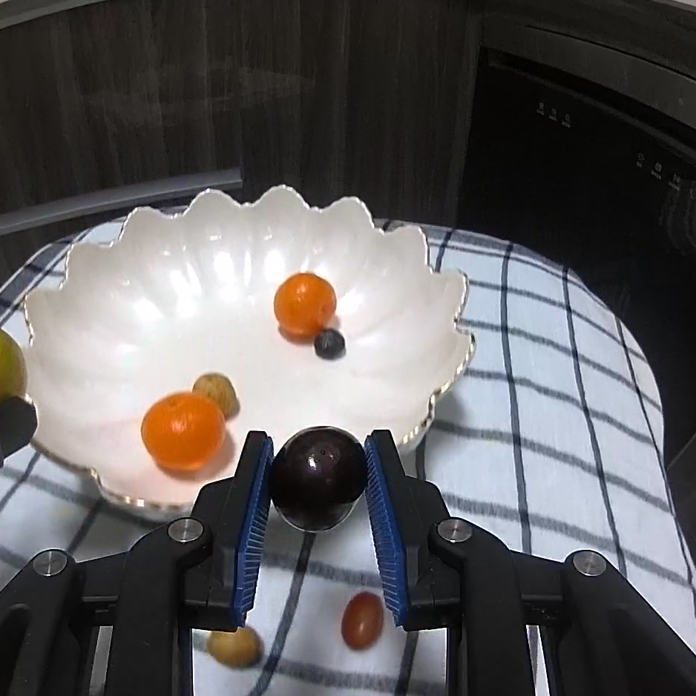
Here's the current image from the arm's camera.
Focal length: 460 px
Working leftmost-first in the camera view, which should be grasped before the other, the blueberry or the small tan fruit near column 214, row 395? the small tan fruit
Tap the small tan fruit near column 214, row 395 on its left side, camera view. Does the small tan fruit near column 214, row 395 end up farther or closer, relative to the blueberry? closer
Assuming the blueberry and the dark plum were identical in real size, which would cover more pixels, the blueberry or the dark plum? the dark plum
